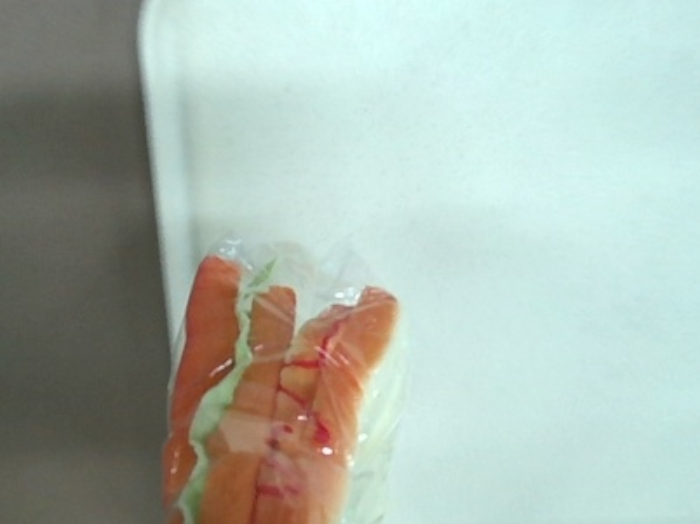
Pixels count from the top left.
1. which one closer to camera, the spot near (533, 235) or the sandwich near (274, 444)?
Of the spot near (533, 235) and the sandwich near (274, 444), the shallower in depth is the sandwich.
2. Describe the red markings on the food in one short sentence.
Thin, irregular red streaks and blotches, like sauce, run across the bread.
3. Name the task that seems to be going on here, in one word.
Grasping
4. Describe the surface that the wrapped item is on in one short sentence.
It is on a smooth, pale, whitish surface with a rounded corner.
